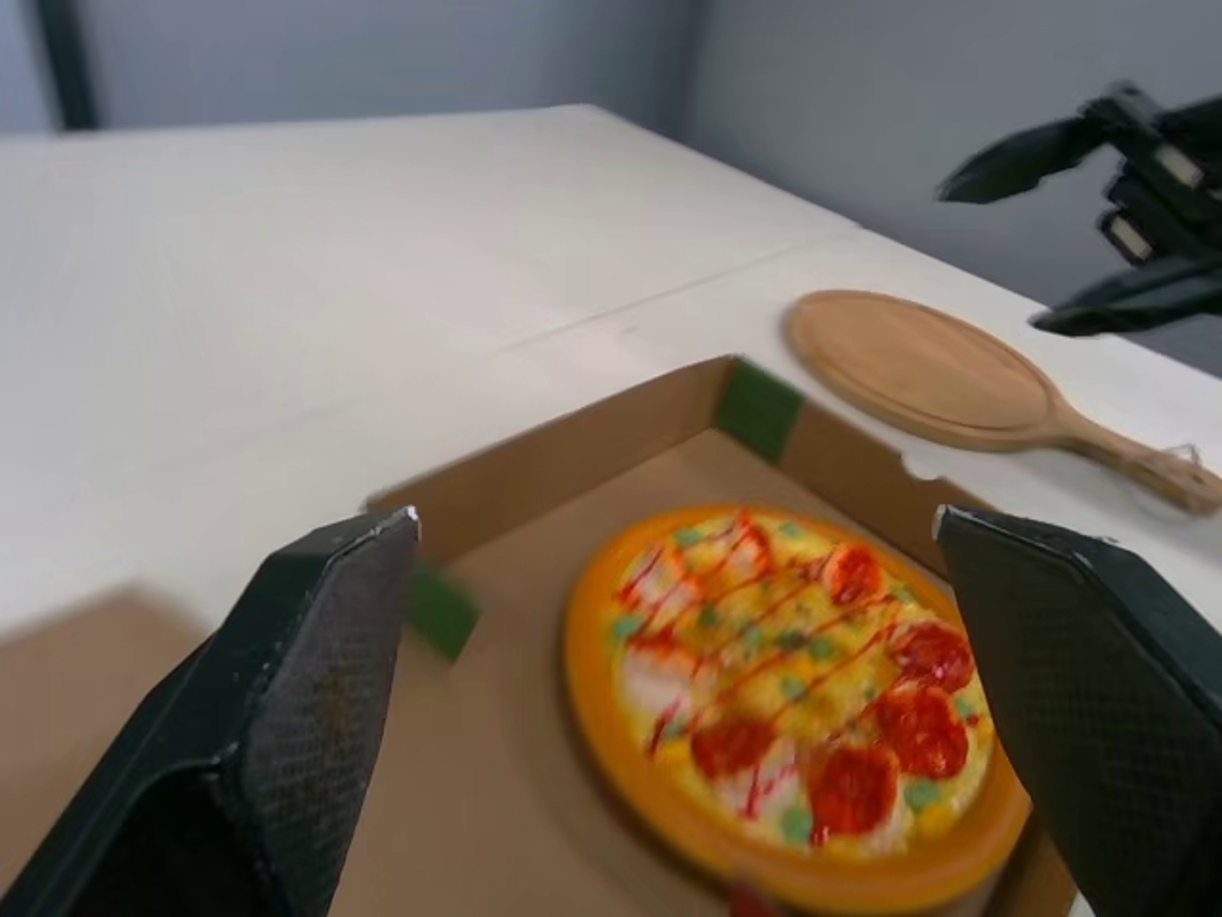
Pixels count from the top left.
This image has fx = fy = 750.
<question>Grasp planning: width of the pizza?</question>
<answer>134 millimetres</answer>
